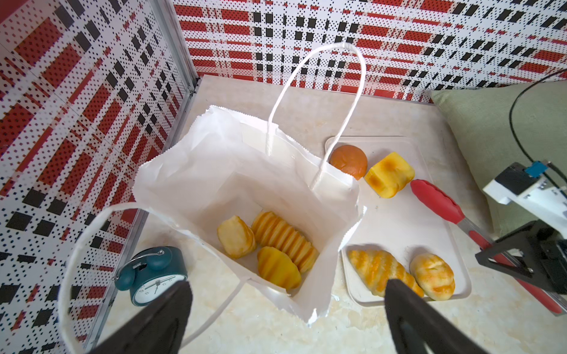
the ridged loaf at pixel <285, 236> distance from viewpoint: 40.8 cm
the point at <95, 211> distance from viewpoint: 38.3 cm
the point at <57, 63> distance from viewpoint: 29.4 cm
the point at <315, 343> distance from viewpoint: 36.8 cm
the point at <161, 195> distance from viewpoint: 24.0 cm
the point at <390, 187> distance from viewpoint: 45.8 cm
